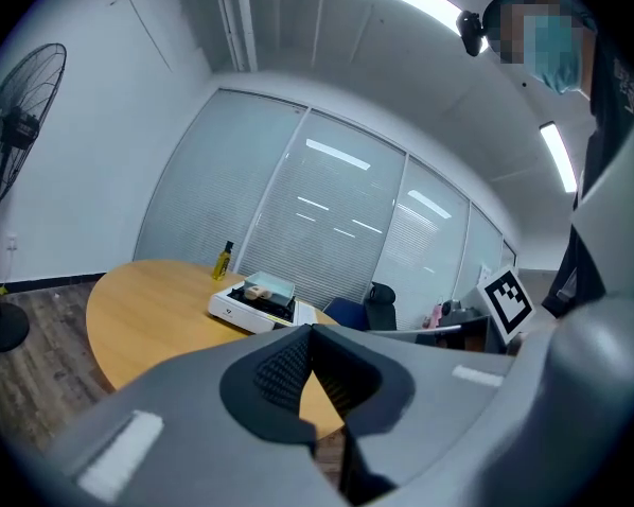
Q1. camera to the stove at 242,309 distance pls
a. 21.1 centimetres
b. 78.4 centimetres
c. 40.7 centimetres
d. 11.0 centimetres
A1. c

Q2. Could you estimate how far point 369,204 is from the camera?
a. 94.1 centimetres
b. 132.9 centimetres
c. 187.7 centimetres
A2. b

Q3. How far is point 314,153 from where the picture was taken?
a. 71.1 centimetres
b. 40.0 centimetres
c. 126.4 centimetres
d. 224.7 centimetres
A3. c

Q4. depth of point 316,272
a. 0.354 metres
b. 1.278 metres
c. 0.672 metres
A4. b

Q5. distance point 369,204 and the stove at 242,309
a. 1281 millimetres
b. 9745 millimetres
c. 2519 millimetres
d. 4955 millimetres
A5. a

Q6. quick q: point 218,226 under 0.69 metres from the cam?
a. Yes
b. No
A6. b

